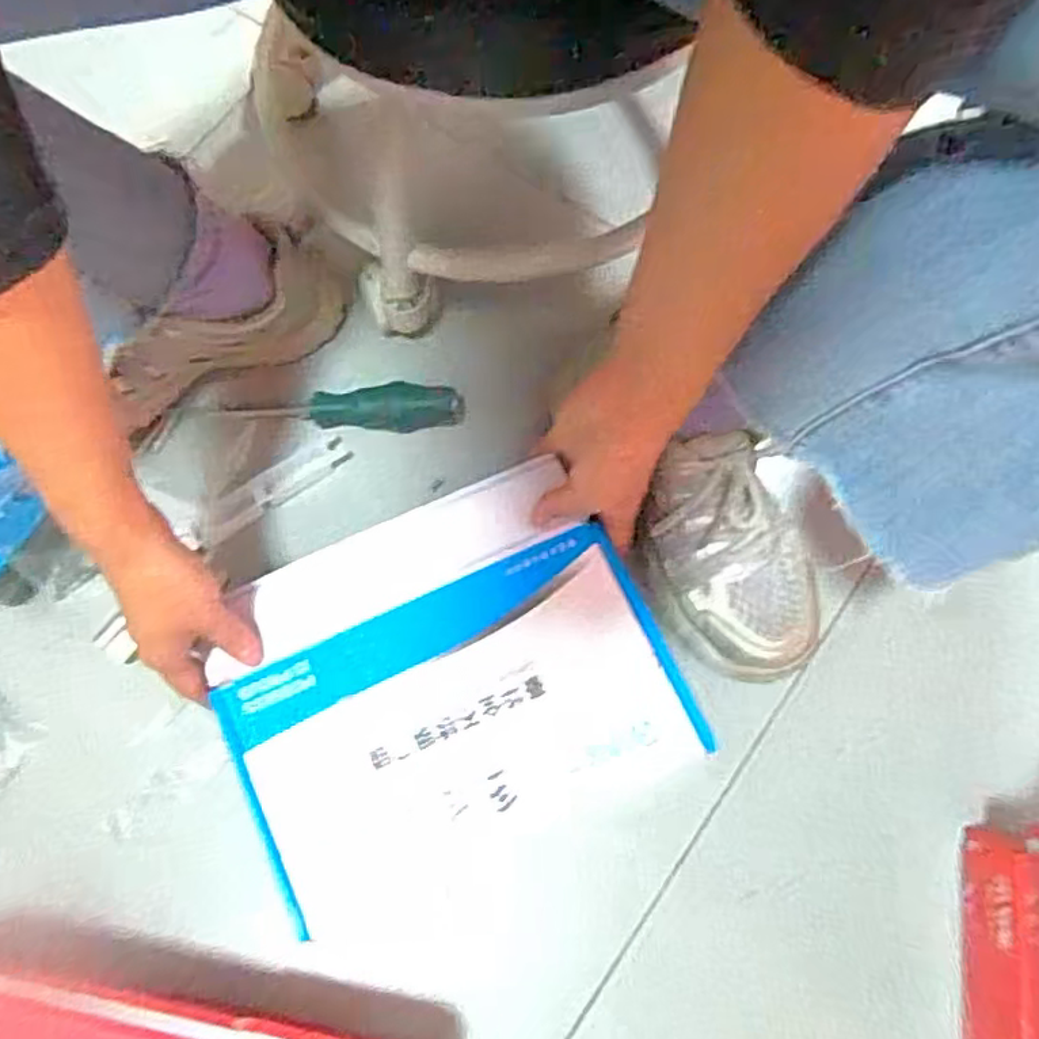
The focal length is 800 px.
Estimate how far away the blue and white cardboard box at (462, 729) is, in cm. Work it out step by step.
Edges: (251, 812), (658, 625)
Physical span across the view ≈ 26.4 cm
Span in the image = √((658 − 251)² + (812 − 625)²) = 448 px
Depth = focal length × physical span / span in the image = 800 × 26.4 / 448 = 47.1 cm
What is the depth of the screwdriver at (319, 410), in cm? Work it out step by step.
Edges: (191, 408), (465, 406)
Physical span across the view ≈ 19.5 cm
Span in the image = √((465 − 191)² + (408 − 406)²) = 274 px
Depth = focal length × physical span / span in the image = 800 × 19.5 / 274 = 56.9 cm
